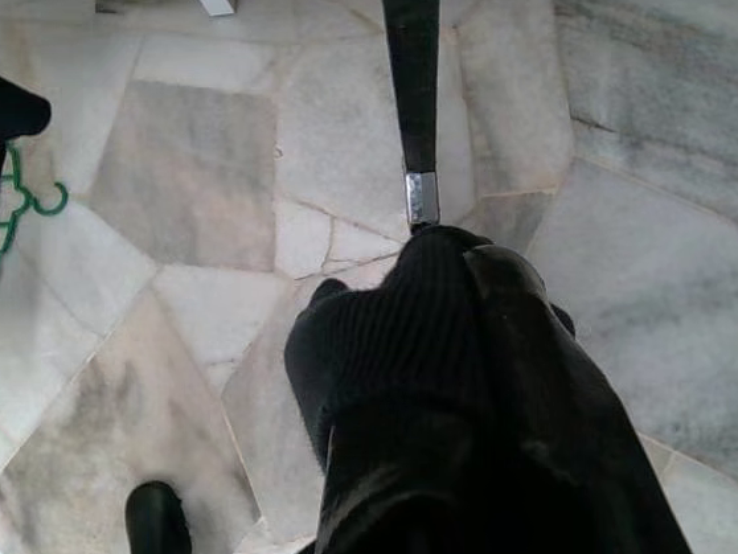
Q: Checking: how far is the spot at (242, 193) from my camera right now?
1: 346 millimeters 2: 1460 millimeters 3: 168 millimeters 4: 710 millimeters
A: 4: 710 millimeters
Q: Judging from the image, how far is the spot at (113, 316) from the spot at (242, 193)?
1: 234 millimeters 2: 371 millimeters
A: 1: 234 millimeters
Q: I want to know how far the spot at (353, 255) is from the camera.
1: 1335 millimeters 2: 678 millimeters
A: 2: 678 millimeters
